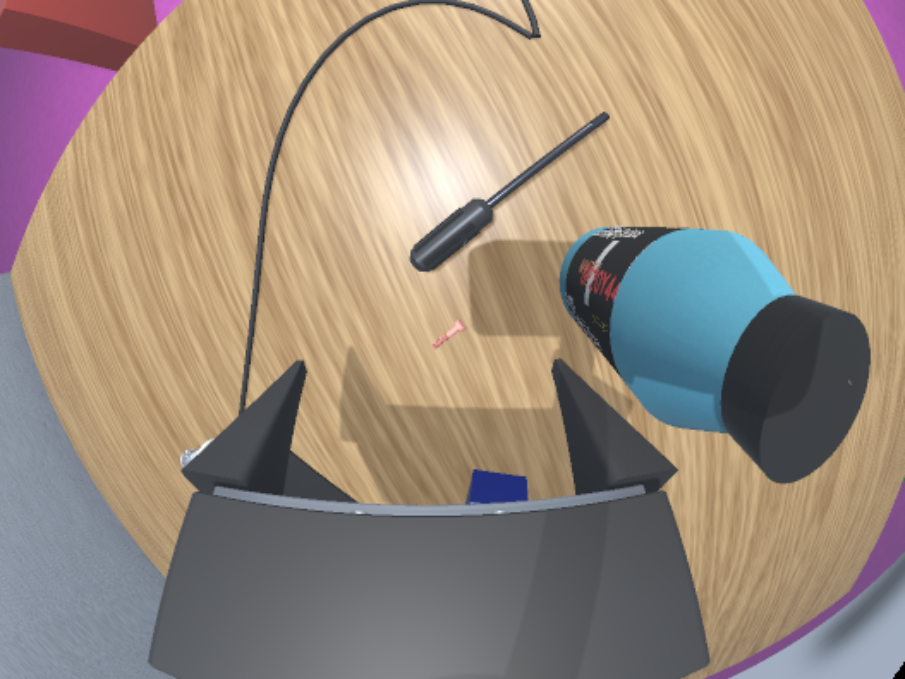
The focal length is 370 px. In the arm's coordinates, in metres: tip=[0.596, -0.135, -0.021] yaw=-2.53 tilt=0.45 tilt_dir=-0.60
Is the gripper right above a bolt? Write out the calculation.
Bolt: at (449, 334)
Spot straight below the gripper: (440, 341)
Gap right in the picture ≈ 0.004 m
Gap up in the picture ≈ 0.004 m
Picture right, in the arm's axes = (cos(yaw), sin(yaw)) = (cos(-2.53), sin(-2.53)) = (-0.819, -0.574)
Picture up, in the arm's axes = (-sin(yaw), cos(yaw)) = (0.574, -0.819)
Move = gap right * picture right + gap up * picture up = 0.004 * (-0.819, -0.574) + 0.004 * (0.574, -0.819) = (-0.001, -0.006) m
Target = tip + move = (0.596, -0.135) + (-0.001, -0.006) = (0.595, -0.141) m
Distance to move = sqrt((-0.001)^2 + (-0.006)^2) = 0.006 m
Lined up (within 0.02 m)? 0.006 < 0.02, so yes
